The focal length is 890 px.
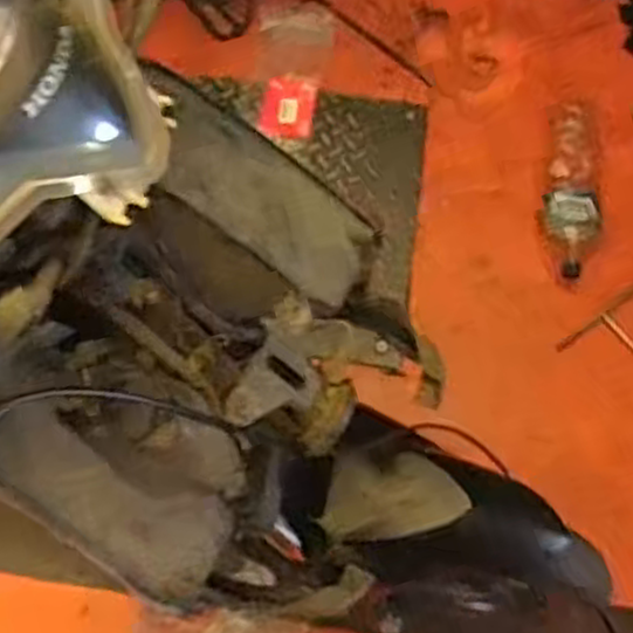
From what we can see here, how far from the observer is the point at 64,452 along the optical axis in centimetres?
57.8

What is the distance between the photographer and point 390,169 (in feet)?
5.446

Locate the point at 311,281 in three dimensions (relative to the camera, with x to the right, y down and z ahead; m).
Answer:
(-0.004, -0.028, 0.707)

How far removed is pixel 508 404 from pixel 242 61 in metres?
0.863

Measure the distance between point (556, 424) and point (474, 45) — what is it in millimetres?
765

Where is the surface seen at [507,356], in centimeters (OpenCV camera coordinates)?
(33.0, 6.8, 159.0)

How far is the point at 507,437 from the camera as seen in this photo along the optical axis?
160.3 centimetres

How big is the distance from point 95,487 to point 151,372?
0.278ft

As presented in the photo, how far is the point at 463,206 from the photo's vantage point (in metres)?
1.603

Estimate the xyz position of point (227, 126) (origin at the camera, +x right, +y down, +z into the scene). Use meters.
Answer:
(-0.067, -0.142, 0.656)

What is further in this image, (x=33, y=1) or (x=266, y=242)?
(x=266, y=242)

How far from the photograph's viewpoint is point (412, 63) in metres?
1.773

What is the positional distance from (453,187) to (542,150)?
0.229 m

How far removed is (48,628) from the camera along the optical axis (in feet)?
4.421

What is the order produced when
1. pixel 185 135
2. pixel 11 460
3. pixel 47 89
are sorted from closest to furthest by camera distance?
1. pixel 47 89
2. pixel 11 460
3. pixel 185 135

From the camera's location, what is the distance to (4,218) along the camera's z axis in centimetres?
41.7

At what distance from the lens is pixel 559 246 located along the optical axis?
156.3 cm

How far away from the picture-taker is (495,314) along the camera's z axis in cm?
159.8

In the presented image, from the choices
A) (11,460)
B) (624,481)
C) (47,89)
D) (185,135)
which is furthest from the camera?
(624,481)

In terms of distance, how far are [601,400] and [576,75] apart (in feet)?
2.084

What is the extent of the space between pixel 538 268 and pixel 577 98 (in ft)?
1.234

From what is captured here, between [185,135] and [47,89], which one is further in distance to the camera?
[185,135]

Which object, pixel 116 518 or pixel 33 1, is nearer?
pixel 33 1
